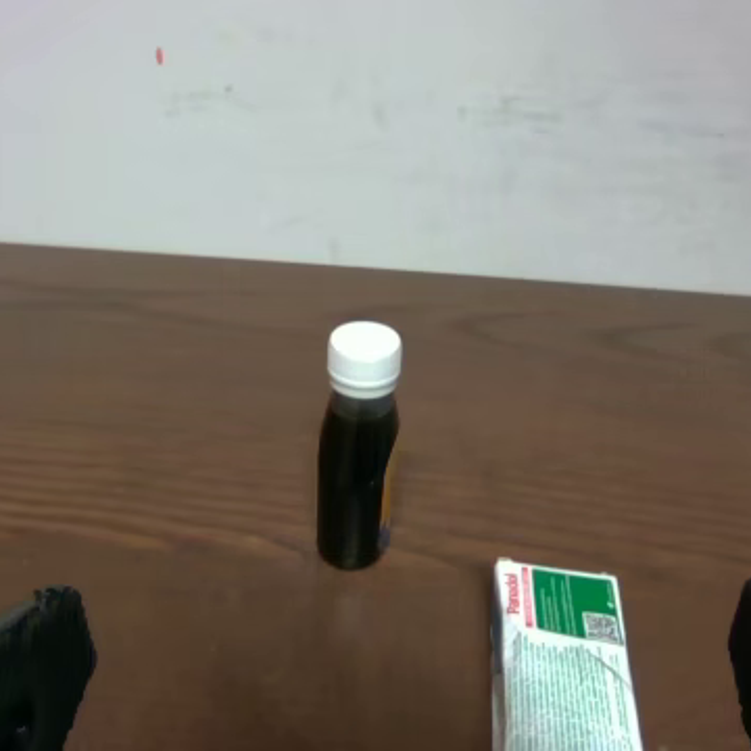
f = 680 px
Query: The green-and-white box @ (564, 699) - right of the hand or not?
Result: Yes
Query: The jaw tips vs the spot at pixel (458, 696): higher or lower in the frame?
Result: In the frame, the jaw tips appear higher than the spot at pixel (458, 696).
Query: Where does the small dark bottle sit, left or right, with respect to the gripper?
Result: Left, as far as I can tell.
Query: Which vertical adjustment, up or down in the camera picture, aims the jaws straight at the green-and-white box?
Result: Down, toward the green-and-white box.
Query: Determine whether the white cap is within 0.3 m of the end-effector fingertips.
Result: Yes
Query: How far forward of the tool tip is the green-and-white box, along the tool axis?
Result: Still 0.090 m.
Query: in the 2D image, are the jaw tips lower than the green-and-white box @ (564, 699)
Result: No.
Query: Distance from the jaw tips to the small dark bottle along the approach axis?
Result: Still 0.172 m.
